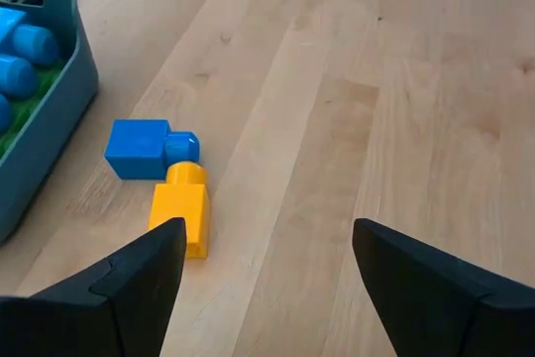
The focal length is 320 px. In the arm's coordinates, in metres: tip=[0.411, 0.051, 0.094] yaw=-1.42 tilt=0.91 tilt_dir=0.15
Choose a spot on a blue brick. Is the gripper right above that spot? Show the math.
Blue brick: pixel (140, 149)
Where the gripper would land: (258, 299)
Offset right in the image ≈ -0.075 m
Offset up in the image ≈ 0.089 m
Image right, in the arm's axes = (cos(yaw), sin(yaw)) = (cos(-1.42), sin(-1.42)) = (0.150, -0.989)
Image up, in the arm's axes = (-sin(yaw), cos(yaw)) = (0.989, 0.150)
Move = offset right × image right + offset up × image up = -0.075 × (0.150, -0.989) + 0.089 × (0.989, 0.150) = (0.077, 0.088) m
New position = tip + move = (0.411, 0.051) + (0.077, 0.088) = (0.488, 0.139) m
Length of the move = √(0.077² + 0.088²) = 0.117 m
Lined up (within 0.02 m)? 0.117 ≥ 0.02, so no
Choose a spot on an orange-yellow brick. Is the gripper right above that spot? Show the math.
Orange-yellow brick: pixel (181, 206)
Where the gripper would land: (258, 299)
Offset right in the image ≈ -0.044 m
Offset up in the image ≈ 0.047 m
Image right, in the arm's axes = (cos(yaw), sin(yaw)) = (cos(-1.42), sin(-1.42)) = (0.150, -0.989)
Image up, in the arm's axes = (-sin(yaw), cos(yaw)) = (0.989, 0.150)
Move = offset right × image right + offset up × image up = -0.044 × (0.150, -0.989) + 0.047 × (0.989, 0.150) = (0.040, 0.051) m
New position = tip + move = (0.411, 0.051) + (0.040, 0.051) = (0.451, 0.102) m
Length of the move = √(0.040² + 0.051²) = 0.065 m
Lined up (within 0.02 m)? 0.065 ≥ 0.02, so no
